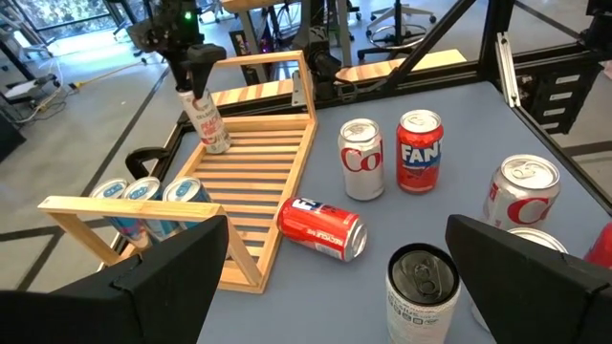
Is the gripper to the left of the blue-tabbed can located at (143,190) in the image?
nope
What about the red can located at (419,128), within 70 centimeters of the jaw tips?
yep
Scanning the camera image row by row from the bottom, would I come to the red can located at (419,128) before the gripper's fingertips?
nope
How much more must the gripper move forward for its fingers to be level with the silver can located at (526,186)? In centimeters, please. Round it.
21 centimeters
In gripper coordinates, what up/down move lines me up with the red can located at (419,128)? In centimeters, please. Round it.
3 centimeters down
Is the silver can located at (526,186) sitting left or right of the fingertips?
right
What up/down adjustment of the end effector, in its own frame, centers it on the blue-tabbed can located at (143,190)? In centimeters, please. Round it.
9 centimeters down
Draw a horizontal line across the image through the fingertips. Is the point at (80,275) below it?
yep
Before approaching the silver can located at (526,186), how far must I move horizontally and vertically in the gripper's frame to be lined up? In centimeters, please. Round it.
22 centimeters right, then 7 centimeters down
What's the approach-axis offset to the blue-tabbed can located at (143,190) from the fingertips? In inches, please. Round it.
10 inches
